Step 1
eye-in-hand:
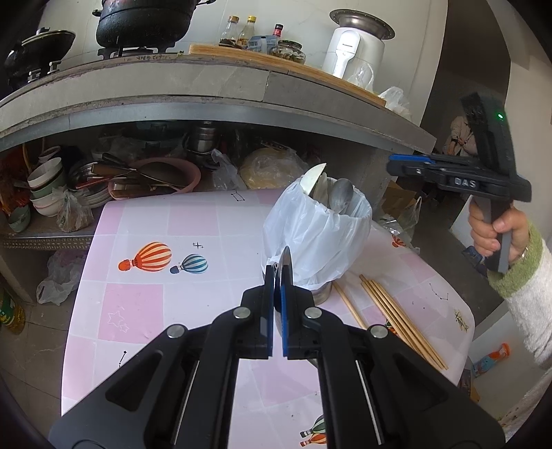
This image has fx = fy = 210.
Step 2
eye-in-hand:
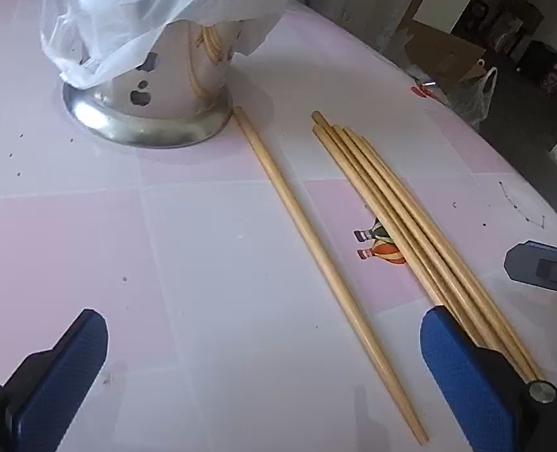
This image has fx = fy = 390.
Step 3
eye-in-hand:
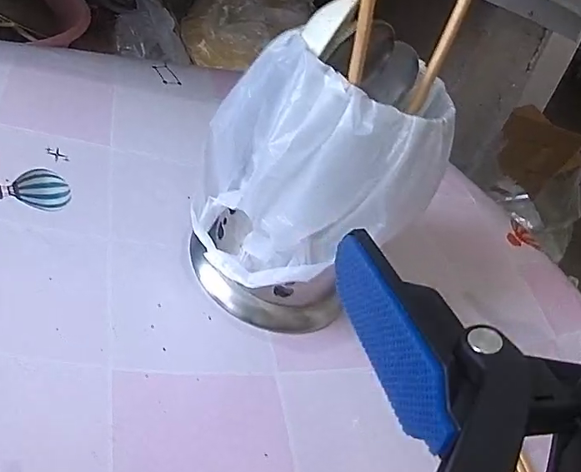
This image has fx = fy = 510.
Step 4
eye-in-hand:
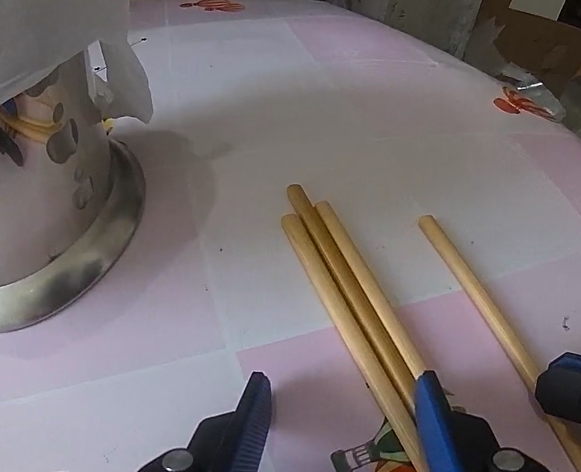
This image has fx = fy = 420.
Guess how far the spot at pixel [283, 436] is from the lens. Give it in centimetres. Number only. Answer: 11.9
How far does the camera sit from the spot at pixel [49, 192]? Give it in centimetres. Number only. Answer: 12.8
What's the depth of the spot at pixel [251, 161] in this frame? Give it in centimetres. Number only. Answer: 20.2
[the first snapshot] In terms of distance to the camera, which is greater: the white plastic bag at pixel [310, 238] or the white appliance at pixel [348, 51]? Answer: white appliance
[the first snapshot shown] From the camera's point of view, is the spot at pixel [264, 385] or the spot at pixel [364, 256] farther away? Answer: spot at pixel [364, 256]
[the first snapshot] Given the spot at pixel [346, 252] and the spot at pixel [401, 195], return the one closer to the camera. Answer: spot at pixel [346, 252]
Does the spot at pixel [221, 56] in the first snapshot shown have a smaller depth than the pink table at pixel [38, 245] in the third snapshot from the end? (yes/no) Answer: no
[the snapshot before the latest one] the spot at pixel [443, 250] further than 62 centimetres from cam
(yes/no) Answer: no
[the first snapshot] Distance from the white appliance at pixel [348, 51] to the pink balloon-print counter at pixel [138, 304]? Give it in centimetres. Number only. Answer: 88.3
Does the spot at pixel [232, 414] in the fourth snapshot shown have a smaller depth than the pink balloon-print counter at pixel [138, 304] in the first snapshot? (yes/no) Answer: yes
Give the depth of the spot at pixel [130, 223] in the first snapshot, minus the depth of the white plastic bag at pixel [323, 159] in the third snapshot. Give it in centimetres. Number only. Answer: 9.3
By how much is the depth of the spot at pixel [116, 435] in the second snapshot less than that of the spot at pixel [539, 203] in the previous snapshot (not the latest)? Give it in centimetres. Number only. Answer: 124.7
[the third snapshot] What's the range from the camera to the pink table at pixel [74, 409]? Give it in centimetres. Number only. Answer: 23.7
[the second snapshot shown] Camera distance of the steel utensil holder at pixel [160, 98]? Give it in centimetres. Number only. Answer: 20.9
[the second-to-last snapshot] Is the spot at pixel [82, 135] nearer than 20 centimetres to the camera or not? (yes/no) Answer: no
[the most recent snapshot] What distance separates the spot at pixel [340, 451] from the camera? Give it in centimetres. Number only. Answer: 11.6
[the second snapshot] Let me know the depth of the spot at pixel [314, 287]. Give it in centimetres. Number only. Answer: 20.1
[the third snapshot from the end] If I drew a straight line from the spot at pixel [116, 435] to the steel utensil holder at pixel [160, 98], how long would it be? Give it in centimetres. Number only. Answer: 17.4
